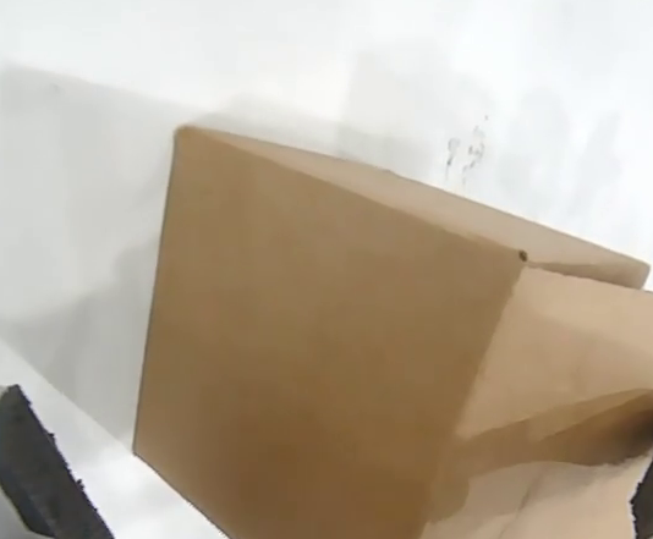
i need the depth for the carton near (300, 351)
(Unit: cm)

~10.9cm

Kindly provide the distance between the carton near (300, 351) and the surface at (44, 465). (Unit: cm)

~4.6cm

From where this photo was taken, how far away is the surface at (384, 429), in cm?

~9.7cm

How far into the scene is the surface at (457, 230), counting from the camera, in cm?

~8.7cm

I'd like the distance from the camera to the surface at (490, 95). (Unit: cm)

~21.1cm

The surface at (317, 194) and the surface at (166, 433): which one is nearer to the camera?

the surface at (317, 194)

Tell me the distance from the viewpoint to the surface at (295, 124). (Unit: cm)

~15.2cm

